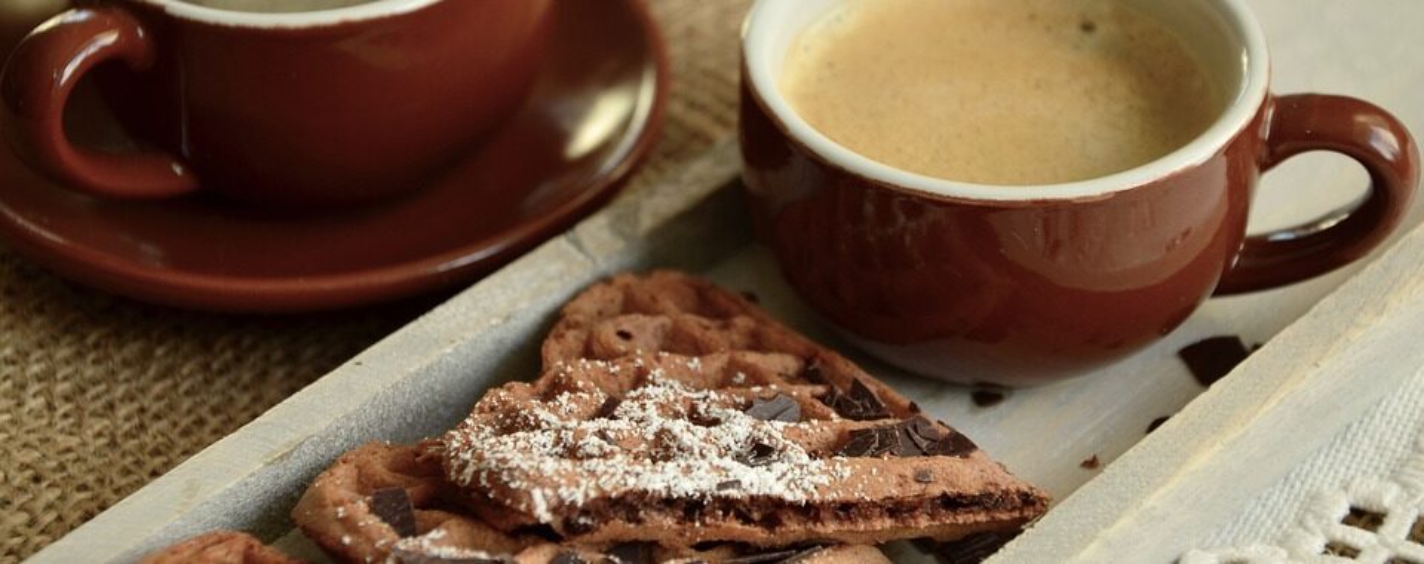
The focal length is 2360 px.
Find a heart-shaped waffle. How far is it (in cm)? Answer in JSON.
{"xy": [718, 437], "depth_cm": 32.9}
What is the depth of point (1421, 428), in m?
0.38
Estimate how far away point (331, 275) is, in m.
0.39
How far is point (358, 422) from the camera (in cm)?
34.3
